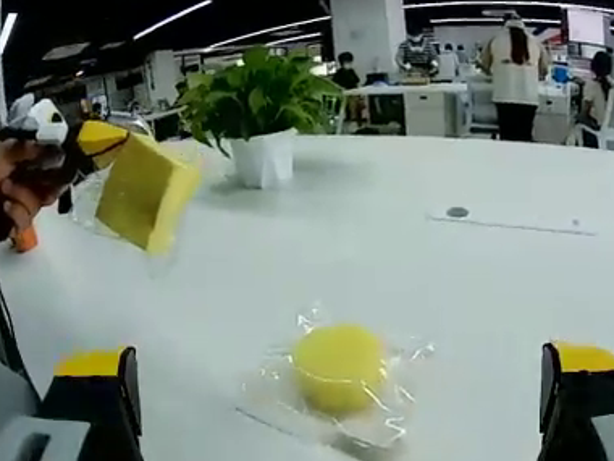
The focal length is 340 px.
i need the depth for point [298, 39]
[m] A rough figure will do. Return JSON.
Answer:
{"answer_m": 5.4}
i need the depth for point [107, 84]
[m] A rough figure will do. Return JSON.
Answer:
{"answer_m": 5.1}
i need the depth for point [306, 23]
[m] A rough figure will do. Return JSON.
Answer:
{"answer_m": 5.2}
